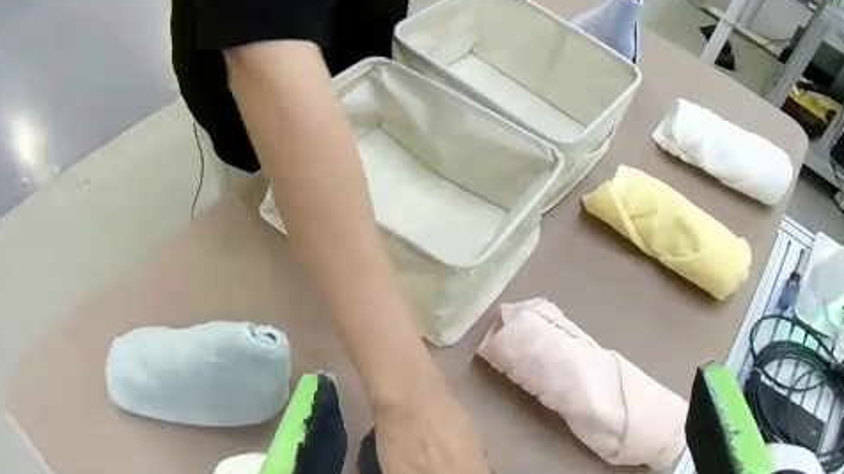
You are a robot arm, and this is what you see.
Query: Please say whether the pink towel at (x=617, y=410) appears left or right of the teal towel at (x=220, y=373) in the photo.
Result: Right.
Query: Where the forearm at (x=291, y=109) is the reference, is the pink towel at (x=617, y=410) right or left of it in the photo?
Result: Right.
Query: On screen, must the forearm move down or up to reach the teal towel at (x=220, y=373)?
Result: Down.
Query: if the fingers only open to 5 cm, is the forearm too wide for them? (yes/no)
Result: Yes.
Query: Vertical direction only, in the image: which way is the pink towel at (x=617, y=410) from the forearm, up or down?
Result: Down.
